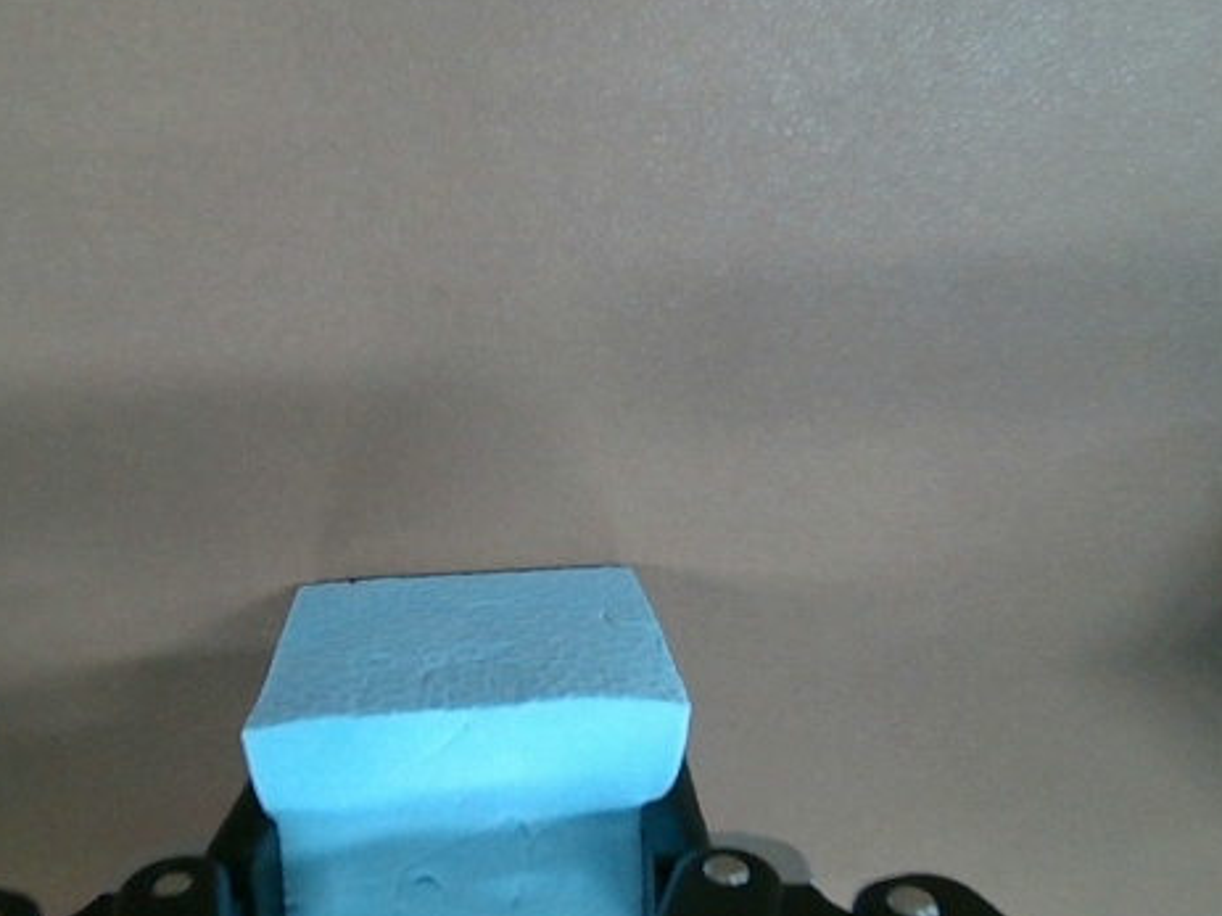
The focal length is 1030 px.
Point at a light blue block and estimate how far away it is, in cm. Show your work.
Location: (463, 737)
Endpoints: (265, 803), (642, 803)
Apparent size = 642 - 265 = 377 px
Real size ≈ 4.8 cm
Distance = focal length · real size / apparent size = 1030 · 4.8 / 377 = 13.1 cm
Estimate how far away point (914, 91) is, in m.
0.181
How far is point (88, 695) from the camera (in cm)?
18.9
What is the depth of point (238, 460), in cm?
18.4
